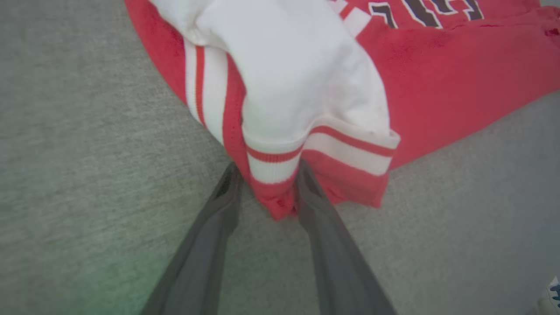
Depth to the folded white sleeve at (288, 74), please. 7.2 centimetres.
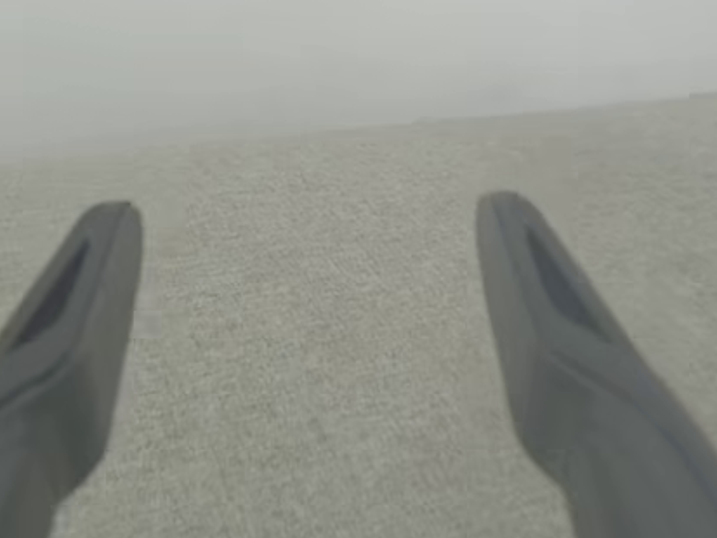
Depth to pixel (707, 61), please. 74.3 centimetres.
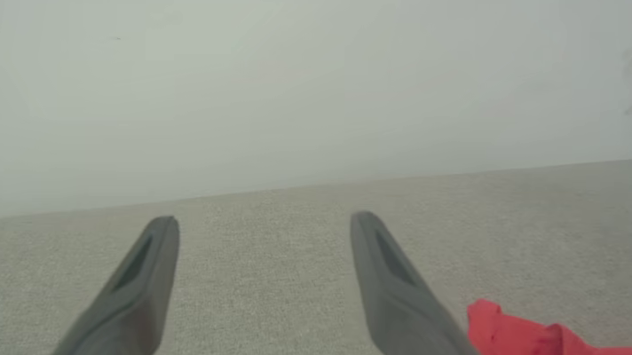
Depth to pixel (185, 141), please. 63.1 centimetres.
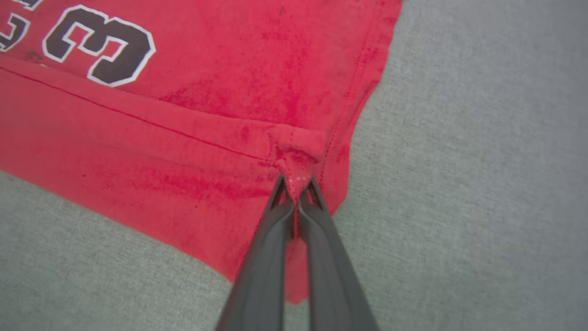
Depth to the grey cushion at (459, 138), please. 13.6 centimetres.
